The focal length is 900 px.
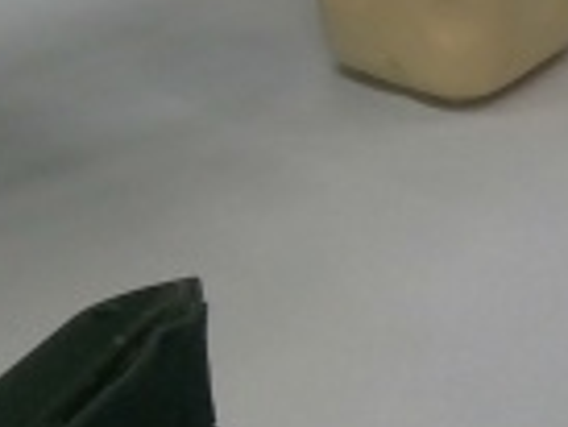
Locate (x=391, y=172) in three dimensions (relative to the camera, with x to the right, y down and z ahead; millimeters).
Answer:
(36, -13, 295)

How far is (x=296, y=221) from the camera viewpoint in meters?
0.28

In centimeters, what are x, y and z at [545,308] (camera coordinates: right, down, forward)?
(6.8, 2.5, 22.7)

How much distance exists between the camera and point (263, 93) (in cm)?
35.8

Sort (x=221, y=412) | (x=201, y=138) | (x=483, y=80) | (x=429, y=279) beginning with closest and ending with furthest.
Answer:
(x=221, y=412), (x=429, y=279), (x=483, y=80), (x=201, y=138)

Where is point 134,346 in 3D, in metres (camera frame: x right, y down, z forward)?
(-0.013, 0.012, 0.084)

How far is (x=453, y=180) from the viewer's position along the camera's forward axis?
285mm

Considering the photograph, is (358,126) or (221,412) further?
(358,126)

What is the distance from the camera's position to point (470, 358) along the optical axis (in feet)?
0.71

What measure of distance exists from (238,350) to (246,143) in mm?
108

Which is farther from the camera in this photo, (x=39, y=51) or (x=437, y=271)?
(x=39, y=51)

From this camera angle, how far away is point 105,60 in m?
0.41

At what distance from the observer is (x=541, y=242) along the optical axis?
0.822ft

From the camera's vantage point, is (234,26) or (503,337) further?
(234,26)

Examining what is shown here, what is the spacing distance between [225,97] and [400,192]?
0.10m

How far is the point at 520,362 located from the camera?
213mm

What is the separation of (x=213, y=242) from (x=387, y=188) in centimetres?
5.6

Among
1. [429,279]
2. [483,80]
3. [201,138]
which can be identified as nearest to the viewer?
[429,279]

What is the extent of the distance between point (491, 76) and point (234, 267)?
115mm

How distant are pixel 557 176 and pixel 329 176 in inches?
2.92

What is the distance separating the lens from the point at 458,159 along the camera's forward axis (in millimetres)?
295

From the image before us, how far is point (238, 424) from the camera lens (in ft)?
0.71

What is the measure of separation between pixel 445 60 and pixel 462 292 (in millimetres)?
102
